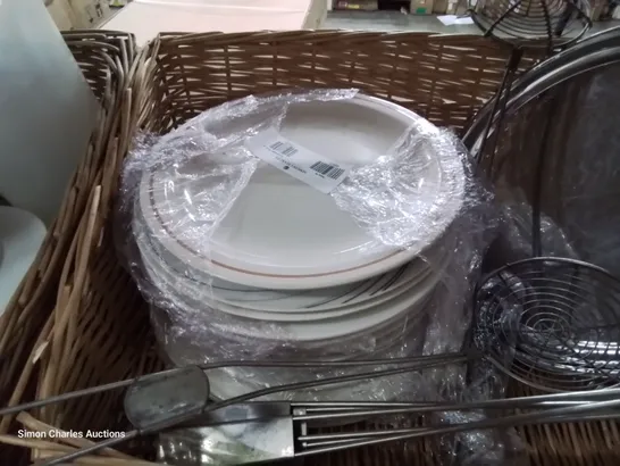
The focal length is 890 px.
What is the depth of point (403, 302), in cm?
65.9
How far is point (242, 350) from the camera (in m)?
0.663
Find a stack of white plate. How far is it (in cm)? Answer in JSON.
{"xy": [290, 259], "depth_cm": 67.0}
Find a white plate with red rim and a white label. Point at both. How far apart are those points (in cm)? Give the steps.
White plate with red rim: pixel (291, 208), depth ~ 72.3 cm
White label: pixel (298, 160), depth ~ 76.3 cm
Gap in the image plane ~ 4.2 cm
Depth gap = 76.3 - 72.3 = 4.0 cm
Distance = sqrt(gap in the image plane**2 + depth gap**2) = sqrt(4.2**2 + 4.0**2) = 5.8 cm
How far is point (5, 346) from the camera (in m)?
0.629
